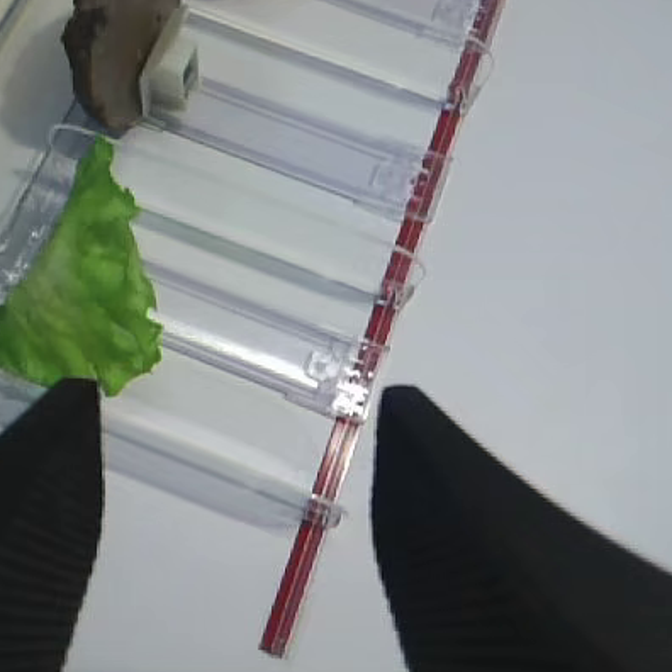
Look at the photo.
The red strip at (380,333) is located 27.5 cm from the end effector's fingertips.
